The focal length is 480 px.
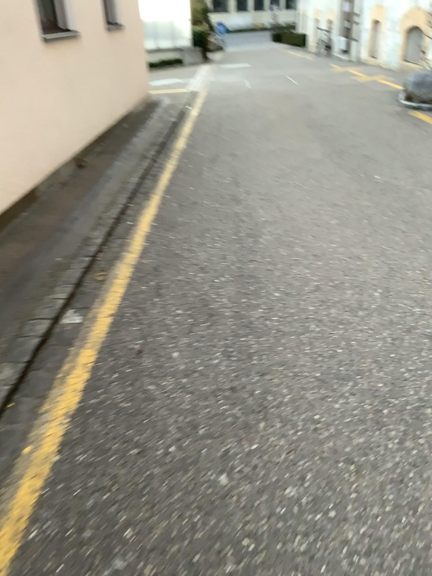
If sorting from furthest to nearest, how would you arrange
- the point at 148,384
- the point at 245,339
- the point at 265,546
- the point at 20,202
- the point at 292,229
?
the point at 20,202
the point at 292,229
the point at 245,339
the point at 148,384
the point at 265,546

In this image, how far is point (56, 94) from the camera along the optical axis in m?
4.42

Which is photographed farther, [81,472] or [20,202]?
[20,202]

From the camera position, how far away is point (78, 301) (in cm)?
264

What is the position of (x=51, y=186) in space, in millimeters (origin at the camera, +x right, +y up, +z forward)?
(-1467, 853, 4312)

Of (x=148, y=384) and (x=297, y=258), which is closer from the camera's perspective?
(x=148, y=384)

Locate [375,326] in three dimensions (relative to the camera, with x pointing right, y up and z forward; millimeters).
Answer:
(741, -205, 2213)

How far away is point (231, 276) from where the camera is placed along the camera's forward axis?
2791 mm

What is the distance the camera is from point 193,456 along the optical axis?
5.28 feet

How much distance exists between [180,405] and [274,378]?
1.31ft

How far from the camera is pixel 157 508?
1.44 m

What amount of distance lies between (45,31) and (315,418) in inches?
159

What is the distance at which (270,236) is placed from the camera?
329 cm

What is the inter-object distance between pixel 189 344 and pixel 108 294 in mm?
728

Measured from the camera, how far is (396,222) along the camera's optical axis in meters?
3.36

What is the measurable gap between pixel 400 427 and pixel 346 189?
280cm

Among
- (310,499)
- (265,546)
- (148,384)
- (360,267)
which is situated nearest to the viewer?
(265,546)

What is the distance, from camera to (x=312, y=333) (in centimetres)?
221

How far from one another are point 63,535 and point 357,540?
0.83m

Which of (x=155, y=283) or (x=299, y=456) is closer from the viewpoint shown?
(x=299, y=456)

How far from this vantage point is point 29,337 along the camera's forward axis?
2.27 meters

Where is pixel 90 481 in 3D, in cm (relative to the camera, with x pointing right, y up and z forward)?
(-40, -65, 155)

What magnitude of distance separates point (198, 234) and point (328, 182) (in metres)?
1.52
